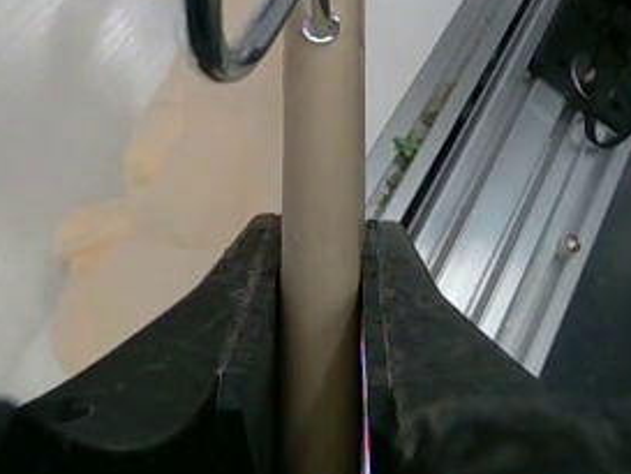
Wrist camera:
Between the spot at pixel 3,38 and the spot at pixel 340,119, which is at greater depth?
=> the spot at pixel 3,38
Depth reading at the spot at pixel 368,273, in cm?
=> roughly 11.5 cm
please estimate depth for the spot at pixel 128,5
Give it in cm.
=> roughly 41.4 cm
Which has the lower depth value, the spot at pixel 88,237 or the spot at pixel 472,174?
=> the spot at pixel 88,237
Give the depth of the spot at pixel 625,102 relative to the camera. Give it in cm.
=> roughly 49.9 cm
